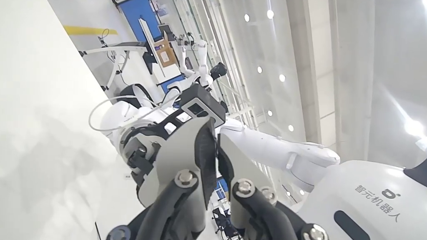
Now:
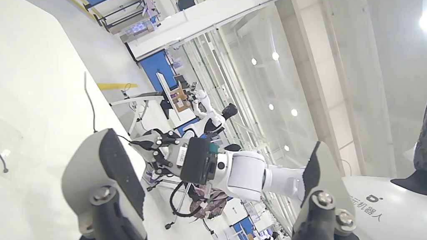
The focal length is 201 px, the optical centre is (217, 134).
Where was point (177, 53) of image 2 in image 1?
out of view
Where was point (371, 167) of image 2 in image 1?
[346, 138]
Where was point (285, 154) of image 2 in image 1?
[268, 119]
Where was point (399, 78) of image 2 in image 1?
[392, 54]
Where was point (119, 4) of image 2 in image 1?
out of view
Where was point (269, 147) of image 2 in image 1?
[253, 111]
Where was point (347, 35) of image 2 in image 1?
[349, 0]
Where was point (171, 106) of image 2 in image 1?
[155, 59]
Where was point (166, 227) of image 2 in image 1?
hidden
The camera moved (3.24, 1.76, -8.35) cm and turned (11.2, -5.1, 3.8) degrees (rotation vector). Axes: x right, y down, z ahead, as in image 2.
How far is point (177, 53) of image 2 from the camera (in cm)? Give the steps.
Same point in image 1: out of view, so can't triangulate
Depth ≈ 605.9 cm
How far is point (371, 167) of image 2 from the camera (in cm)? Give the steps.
Same point in image 1: (346, 138)
Lens distortion: small
Without the rotation = (346, 138) rotated by (-11.2, 5.1, -3.8) degrees = (377, 170)
Shift in x = 377 - 371 = 6 px, too small to triangulate
Depth ≈ 405.9 cm
